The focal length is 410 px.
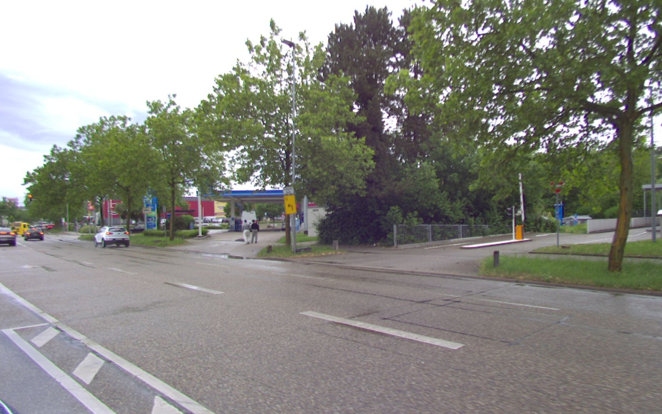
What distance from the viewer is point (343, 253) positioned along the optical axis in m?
21.0

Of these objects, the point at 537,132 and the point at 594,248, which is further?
the point at 594,248

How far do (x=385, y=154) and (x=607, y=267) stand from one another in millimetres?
16181

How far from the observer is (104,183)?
4019cm

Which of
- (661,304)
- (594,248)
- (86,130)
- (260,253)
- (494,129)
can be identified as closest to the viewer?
(661,304)

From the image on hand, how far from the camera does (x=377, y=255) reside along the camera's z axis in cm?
1940

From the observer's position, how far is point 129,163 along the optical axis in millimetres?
30545

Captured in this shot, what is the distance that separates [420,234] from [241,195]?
3283 cm

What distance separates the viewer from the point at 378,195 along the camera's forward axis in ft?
76.8

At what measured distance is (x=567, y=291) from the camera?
31.1 ft

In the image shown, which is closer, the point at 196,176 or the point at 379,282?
the point at 379,282

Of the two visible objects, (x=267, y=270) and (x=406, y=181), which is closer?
(x=267, y=270)

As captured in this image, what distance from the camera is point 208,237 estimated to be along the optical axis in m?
43.3

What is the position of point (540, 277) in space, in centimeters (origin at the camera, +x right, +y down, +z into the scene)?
(573, 187, 1104)

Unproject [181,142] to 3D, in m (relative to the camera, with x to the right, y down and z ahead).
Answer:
(-10.71, -4.46, 30.29)

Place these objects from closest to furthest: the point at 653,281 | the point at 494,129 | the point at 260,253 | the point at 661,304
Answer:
the point at 661,304
the point at 653,281
the point at 494,129
the point at 260,253

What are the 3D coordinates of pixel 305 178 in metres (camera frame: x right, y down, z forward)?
(-1.24, -1.40, 20.97)

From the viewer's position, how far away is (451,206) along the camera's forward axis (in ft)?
84.5

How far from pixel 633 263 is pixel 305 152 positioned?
1388 centimetres

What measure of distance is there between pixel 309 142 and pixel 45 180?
4226cm

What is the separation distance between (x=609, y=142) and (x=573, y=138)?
1591 millimetres

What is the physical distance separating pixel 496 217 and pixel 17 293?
87.4 feet

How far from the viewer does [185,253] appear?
1063 inches
